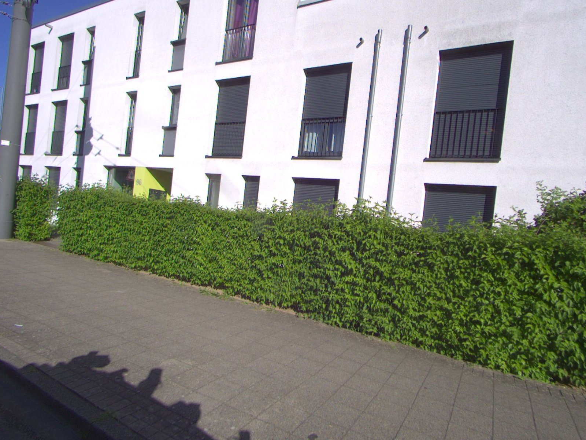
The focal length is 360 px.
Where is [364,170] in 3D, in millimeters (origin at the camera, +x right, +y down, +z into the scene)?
(1713, -1128, 8555)

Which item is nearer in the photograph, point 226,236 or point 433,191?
point 226,236

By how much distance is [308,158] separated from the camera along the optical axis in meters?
9.51

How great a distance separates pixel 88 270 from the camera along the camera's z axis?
719 centimetres

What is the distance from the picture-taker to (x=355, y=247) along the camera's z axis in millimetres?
4906

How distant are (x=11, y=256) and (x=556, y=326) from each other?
31.3ft

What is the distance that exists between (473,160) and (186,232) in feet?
19.4

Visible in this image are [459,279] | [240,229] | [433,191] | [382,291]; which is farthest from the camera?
[433,191]

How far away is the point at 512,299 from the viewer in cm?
387

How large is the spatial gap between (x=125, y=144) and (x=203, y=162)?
450 centimetres

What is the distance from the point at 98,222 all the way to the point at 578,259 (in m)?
8.65

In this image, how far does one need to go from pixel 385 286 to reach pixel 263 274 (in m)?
1.99

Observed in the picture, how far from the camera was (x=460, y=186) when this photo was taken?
7.71 m

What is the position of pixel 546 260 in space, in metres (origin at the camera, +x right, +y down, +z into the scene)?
(2.65, 0.41, 3.68)

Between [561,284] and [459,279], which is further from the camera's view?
[459,279]

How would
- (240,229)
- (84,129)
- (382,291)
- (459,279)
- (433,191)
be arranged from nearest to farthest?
(459,279) < (382,291) < (240,229) < (433,191) < (84,129)

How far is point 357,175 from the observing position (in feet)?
28.9

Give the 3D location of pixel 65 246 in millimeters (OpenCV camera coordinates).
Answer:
(-5686, 636, 9194)

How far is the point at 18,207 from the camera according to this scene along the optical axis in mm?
10369

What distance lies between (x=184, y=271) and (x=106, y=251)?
2.62 meters

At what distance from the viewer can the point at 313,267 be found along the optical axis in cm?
529

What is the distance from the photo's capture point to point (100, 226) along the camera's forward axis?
8.34 meters

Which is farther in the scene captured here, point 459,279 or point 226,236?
point 226,236
